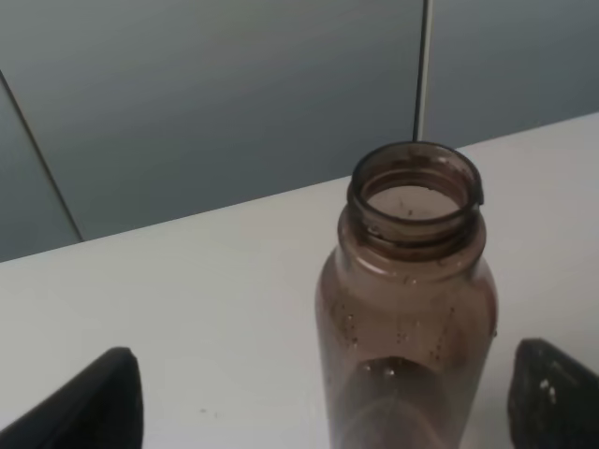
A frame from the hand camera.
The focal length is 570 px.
**the point at column 235, row 344 further than 20 centimeters from cam**
yes

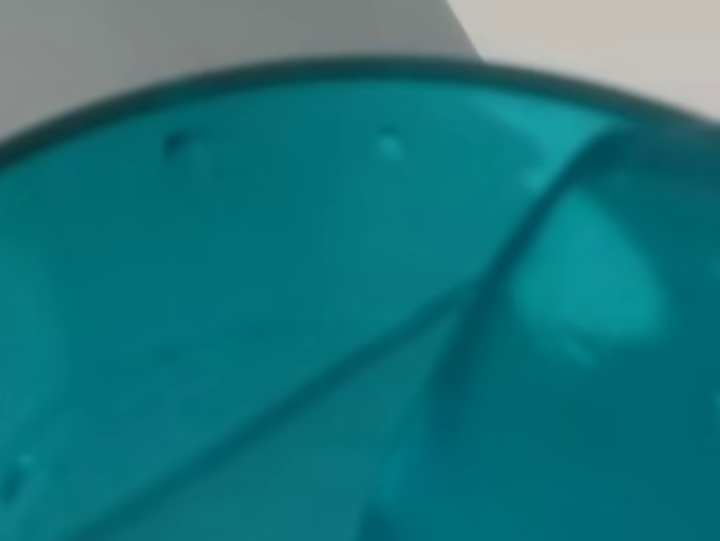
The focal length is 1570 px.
**the point at column 697, row 32 further than 20 centimeters from cam**
yes

